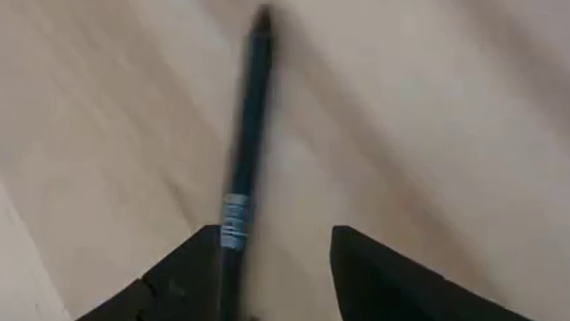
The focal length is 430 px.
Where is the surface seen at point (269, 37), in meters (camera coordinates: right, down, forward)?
(-0.006, -0.043, 0.148)

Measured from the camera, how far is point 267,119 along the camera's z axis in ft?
0.49

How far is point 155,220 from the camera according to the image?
15.8 cm

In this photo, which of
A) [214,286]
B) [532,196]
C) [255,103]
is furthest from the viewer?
[255,103]

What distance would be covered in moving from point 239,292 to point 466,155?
0.09 m

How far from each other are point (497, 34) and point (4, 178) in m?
0.20

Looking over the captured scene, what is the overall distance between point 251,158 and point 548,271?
93 millimetres

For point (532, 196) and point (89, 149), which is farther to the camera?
point (89, 149)

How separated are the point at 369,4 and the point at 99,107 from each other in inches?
4.37

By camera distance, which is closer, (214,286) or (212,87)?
(214,286)

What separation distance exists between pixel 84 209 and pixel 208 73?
0.253ft

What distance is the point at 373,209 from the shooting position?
0.14m

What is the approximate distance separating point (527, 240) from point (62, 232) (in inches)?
6.64

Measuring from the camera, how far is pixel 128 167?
162mm

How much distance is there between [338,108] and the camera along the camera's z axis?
0.14 meters

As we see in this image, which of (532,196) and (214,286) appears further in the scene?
(532,196)

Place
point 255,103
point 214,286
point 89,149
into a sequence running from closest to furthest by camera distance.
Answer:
1. point 214,286
2. point 255,103
3. point 89,149

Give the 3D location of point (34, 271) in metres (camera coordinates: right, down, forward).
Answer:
(-0.110, 0.049, 0.173)

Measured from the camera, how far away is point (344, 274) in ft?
0.31

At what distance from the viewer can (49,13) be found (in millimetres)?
177

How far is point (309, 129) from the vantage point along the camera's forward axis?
0.14m

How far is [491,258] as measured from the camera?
0.13 meters

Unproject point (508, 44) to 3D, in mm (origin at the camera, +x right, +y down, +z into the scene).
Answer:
(64, -33, 130)
